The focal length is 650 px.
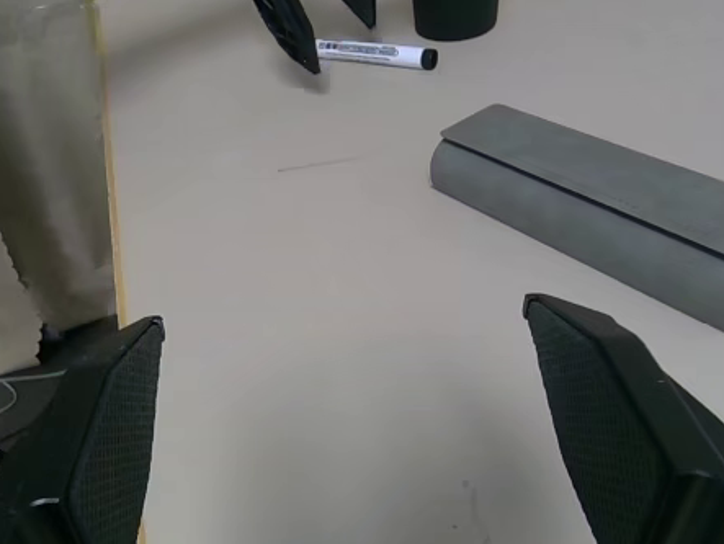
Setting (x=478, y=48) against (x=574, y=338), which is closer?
(x=574, y=338)

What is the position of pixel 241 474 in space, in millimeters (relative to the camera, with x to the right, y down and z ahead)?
(-43, 73, 224)

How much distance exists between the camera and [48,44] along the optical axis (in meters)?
0.994

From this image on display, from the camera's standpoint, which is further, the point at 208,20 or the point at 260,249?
the point at 208,20

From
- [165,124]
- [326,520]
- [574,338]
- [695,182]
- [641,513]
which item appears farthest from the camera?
[165,124]

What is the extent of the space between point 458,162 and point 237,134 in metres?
0.151

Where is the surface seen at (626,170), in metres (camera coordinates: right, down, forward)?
(0.114, -0.044, 0.293)

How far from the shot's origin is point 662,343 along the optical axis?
257mm

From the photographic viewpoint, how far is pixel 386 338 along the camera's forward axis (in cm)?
26.7

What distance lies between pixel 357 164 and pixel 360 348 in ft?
0.441

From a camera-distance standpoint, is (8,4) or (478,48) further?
(8,4)

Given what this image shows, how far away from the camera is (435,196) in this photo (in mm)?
334

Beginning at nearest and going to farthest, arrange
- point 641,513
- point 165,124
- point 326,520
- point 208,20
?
point 641,513
point 326,520
point 165,124
point 208,20

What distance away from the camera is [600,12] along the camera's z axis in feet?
1.577

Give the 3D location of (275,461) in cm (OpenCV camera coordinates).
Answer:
(-3.1, 6.8, 22.8)

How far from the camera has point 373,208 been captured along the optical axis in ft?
1.086

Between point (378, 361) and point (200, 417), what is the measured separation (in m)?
0.074

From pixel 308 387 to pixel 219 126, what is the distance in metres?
0.219

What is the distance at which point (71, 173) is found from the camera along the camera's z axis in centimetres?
112.1

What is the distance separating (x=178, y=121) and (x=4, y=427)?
0.972 metres

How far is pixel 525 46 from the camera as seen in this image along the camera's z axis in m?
0.450

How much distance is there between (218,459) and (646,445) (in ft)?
0.568

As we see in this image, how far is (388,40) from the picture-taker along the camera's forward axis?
1.581 ft
